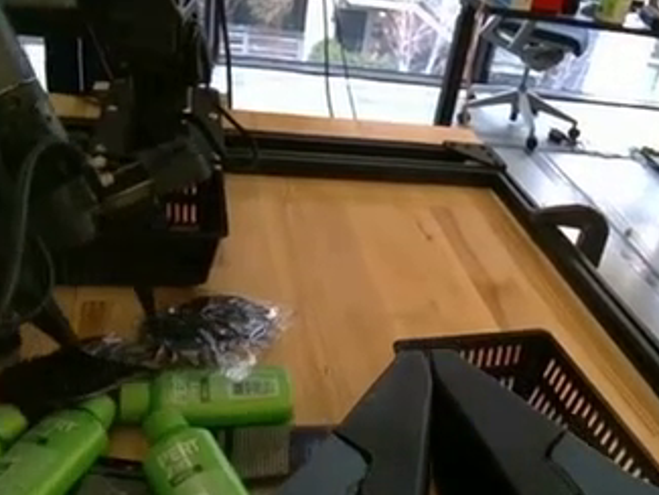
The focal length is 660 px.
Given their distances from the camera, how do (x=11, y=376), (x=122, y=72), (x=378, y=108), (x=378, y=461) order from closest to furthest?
(x=378, y=461), (x=11, y=376), (x=122, y=72), (x=378, y=108)

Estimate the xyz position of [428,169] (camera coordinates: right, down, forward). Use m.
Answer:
(0.112, -0.087, 0.726)

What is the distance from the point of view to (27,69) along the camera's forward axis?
13.32 inches

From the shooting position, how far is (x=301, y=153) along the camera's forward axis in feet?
2.357

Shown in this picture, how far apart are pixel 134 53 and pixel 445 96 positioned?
2.239m

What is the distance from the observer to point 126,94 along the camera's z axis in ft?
2.140

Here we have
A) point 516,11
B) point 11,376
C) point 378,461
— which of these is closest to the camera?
point 378,461

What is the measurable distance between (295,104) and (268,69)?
0.439 metres

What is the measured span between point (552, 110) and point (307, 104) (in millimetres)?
1304

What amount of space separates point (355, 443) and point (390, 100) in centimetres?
343.5

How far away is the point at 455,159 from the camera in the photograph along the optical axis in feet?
2.491

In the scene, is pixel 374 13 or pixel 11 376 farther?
pixel 374 13

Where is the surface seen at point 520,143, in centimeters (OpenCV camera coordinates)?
(96.7, -52.7, 327.0)

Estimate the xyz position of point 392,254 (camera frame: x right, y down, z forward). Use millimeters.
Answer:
(57, 6, 585)

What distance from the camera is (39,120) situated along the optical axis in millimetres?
337

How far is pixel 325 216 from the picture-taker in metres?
0.631

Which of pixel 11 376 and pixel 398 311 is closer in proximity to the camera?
pixel 11 376

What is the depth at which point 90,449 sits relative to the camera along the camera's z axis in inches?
13.49

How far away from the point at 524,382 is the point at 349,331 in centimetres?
13.0

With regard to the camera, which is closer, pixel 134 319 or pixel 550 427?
pixel 550 427

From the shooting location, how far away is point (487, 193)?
0.723m

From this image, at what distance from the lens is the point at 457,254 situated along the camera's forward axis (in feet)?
1.968

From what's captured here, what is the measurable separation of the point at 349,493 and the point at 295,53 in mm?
3596
